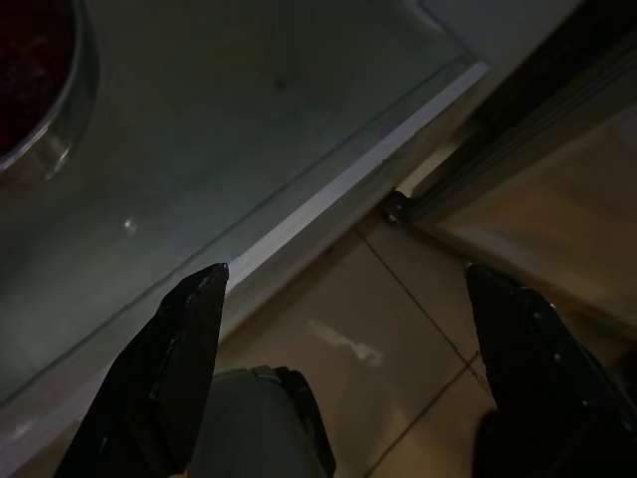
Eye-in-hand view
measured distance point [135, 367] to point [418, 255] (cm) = 78.3
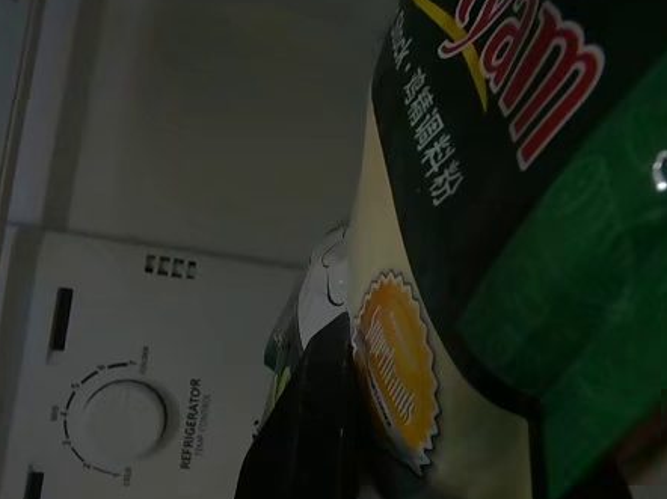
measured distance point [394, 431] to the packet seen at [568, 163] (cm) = 3.7
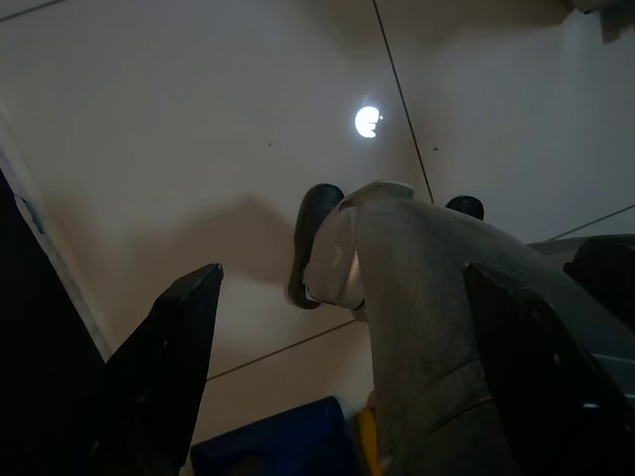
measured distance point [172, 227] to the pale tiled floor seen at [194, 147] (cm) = 12.0
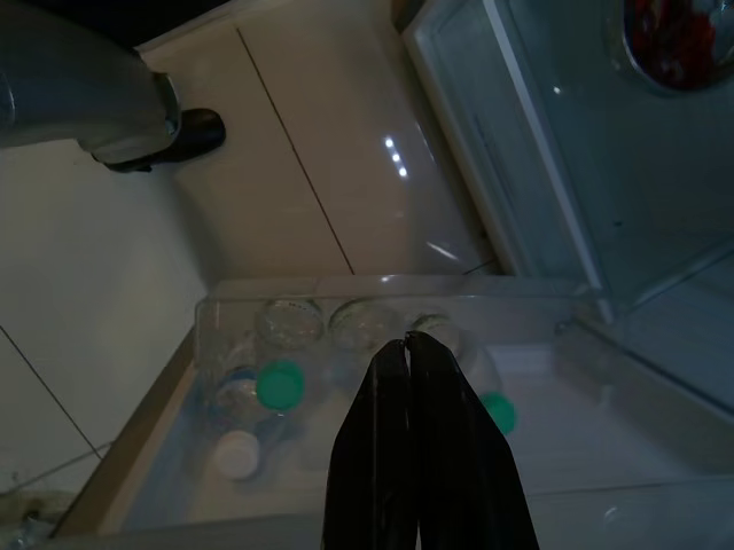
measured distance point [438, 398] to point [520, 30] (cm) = 56.0
